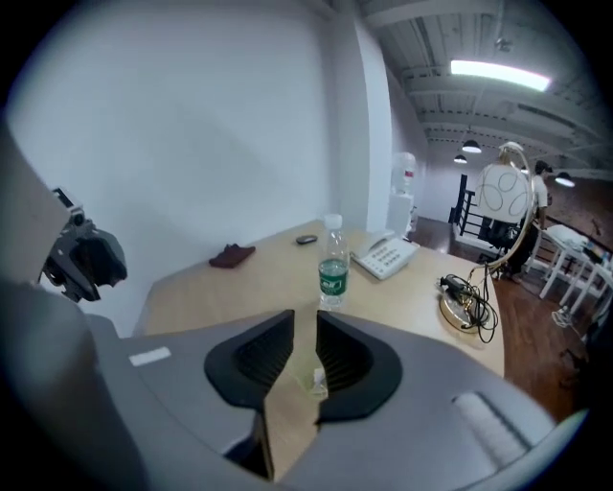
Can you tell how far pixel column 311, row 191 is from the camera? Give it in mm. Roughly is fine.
Approximately 941 millimeters.

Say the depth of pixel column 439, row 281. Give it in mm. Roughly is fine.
Approximately 363 millimeters.

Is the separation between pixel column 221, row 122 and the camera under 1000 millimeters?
Yes.

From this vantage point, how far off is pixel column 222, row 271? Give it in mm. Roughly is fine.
Approximately 512 millimeters.

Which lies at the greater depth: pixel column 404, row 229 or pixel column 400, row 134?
Pixel column 400, row 134.

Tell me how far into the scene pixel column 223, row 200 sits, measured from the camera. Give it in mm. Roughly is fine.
Approximately 597 millimeters.

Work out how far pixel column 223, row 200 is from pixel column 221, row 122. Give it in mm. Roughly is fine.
Approximately 361 millimeters.

